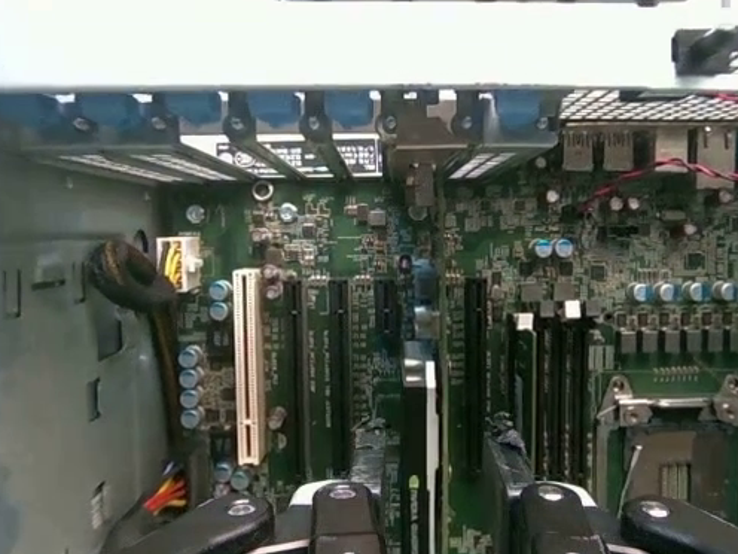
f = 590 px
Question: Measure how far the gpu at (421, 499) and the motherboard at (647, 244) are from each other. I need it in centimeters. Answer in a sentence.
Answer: It's about 15.7 centimeters.

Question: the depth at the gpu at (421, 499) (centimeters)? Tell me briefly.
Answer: Somewhere near 19.8 centimeters.

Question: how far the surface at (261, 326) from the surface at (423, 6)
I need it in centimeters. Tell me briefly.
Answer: approx 18.2 centimeters

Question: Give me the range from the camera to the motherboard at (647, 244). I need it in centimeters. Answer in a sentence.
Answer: I'd estimate 26.3 centimeters.

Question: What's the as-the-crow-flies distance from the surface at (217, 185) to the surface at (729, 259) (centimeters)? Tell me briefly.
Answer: Just about 23.9 centimeters.

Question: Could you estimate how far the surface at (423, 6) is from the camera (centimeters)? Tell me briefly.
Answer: Roughly 11.3 centimeters from the viewpoint.

